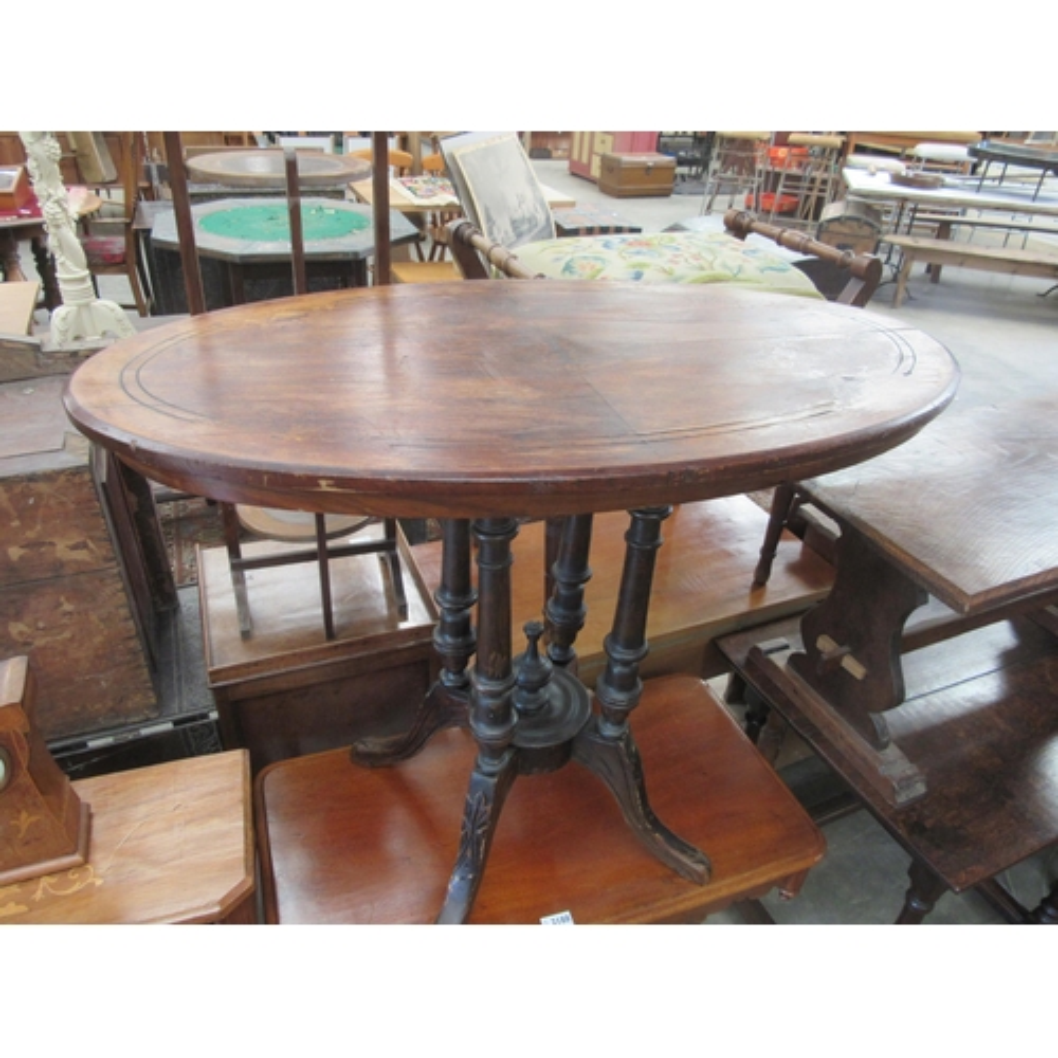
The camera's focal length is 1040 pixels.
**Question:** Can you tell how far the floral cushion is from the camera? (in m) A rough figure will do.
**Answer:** approximately 1.7 m

